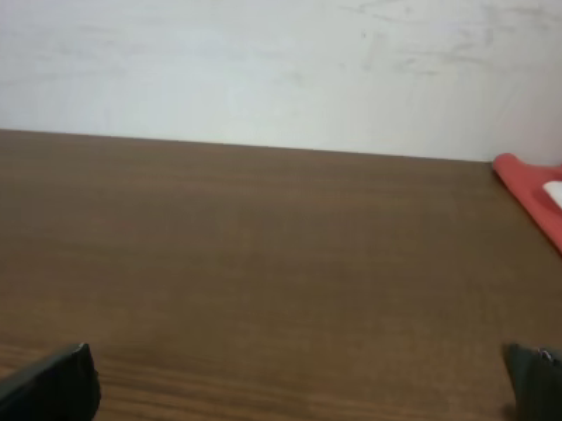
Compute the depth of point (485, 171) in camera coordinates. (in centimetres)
57.2 cm.

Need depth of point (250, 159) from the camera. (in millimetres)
605 mm or so.

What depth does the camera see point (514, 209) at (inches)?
Around 19.3 in.

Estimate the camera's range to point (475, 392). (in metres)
About 0.288 m.

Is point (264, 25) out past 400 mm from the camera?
Yes

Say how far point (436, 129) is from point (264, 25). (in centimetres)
It comes to 25.7 cm.

